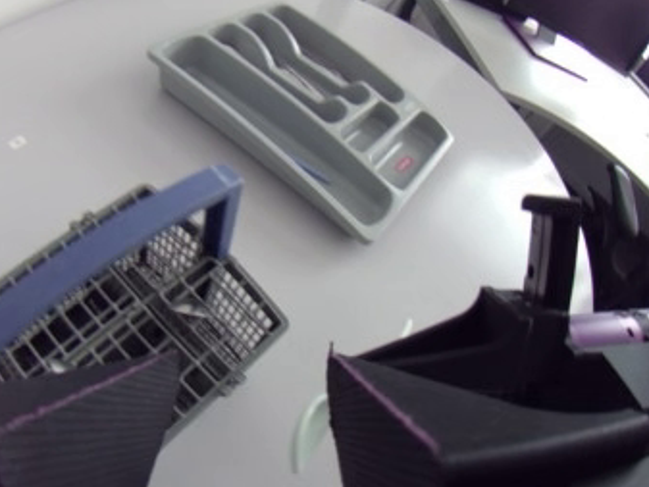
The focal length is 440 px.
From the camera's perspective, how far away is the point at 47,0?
54.1cm

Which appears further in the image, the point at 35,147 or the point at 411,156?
the point at 411,156

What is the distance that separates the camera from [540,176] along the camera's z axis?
0.746 meters

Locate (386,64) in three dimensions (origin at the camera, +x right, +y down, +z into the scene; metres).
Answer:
(0.117, -0.324, 0.743)

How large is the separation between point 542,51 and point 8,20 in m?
1.406

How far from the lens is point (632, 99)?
1488mm

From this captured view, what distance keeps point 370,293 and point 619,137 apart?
3.806 feet

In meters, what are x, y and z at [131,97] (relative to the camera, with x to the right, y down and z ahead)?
(-0.241, -0.188, 0.494)

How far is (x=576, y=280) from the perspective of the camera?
2.060 feet

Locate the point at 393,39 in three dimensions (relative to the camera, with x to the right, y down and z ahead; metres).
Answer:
(0.149, -0.414, 0.816)

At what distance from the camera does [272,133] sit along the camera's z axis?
534 mm

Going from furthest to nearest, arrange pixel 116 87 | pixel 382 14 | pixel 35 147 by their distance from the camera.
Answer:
pixel 382 14
pixel 116 87
pixel 35 147

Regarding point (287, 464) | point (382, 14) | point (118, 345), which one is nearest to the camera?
point (118, 345)

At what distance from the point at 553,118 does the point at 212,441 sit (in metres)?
1.044

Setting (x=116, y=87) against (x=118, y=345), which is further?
(x=116, y=87)

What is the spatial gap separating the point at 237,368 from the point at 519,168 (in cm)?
65.7

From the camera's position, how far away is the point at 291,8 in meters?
0.635

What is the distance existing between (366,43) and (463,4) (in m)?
0.636

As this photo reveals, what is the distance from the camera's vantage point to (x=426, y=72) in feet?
2.582

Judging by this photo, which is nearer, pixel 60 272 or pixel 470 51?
pixel 60 272

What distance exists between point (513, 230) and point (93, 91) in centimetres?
62.2

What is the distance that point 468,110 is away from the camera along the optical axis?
76.5 centimetres

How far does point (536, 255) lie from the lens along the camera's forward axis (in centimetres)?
16.9
